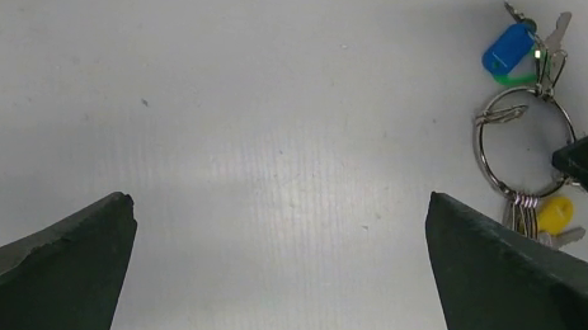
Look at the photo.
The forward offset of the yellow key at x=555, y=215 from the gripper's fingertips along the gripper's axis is 10.8 centimeters.
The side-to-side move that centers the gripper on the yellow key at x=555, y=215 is 19.7 centimeters right.
